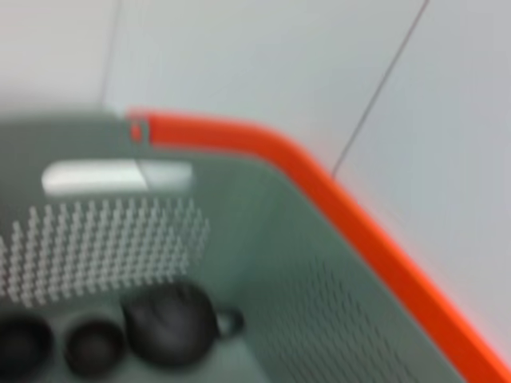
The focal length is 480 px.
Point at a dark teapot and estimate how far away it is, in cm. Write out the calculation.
Location: (172, 329)
Opposite edges: (165, 285), (199, 360)
Size in pixels = sqrt((199 - 165)^2 + (360 - 285)^2) = 82 px
True size: about 6.7 cm
Depth = focal length * true size / size in pixels = 480 * 6.7 / 82 = 39.2 cm
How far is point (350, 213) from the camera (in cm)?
34.3
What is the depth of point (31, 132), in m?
0.295
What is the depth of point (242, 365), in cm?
43.2
